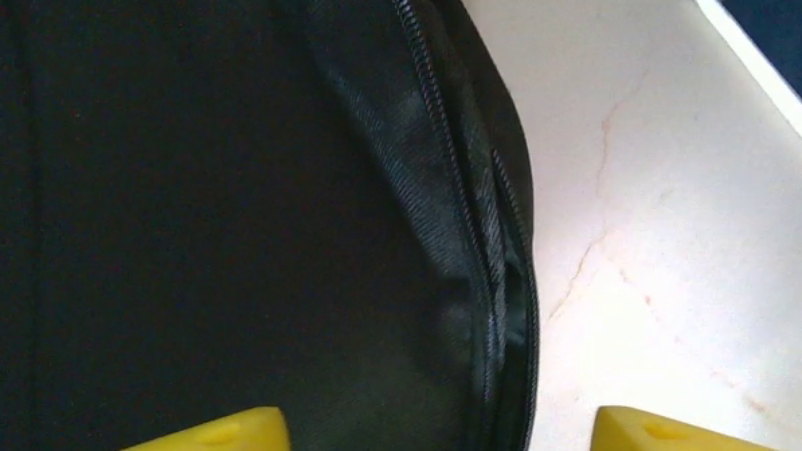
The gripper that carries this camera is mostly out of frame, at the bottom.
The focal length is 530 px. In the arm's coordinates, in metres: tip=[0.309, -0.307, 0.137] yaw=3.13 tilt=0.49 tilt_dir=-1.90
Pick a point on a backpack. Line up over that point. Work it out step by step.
Backpack: pixel (202, 185)
Where the gripper would land: (394, 326)
Gap right in the image ≈ -0.069 m
Gap up in the image ≈ 0.052 m
Image right, in the arm's axes = (cos(yaw), sin(yaw)) = (cos(3.13), sin(3.13)) = (-1.000, 0.012)
Image up, in the arm's axes = (-sin(yaw), cos(yaw)) = (-0.012, -1.000)
Move = gap right × image right + gap up × image up = -0.069 × (-1.000, 0.012) + 0.052 × (-0.012, -1.000) = (0.068, -0.053) m
New position = tip + move = (0.309, -0.307) + (0.068, -0.053) = (0.377, -0.360) m
Distance to move = √(0.068² + (-0.053)²) = 0.086 m
Already lined up (within 0.02 m)? 0.086 ≥ 0.02, so no
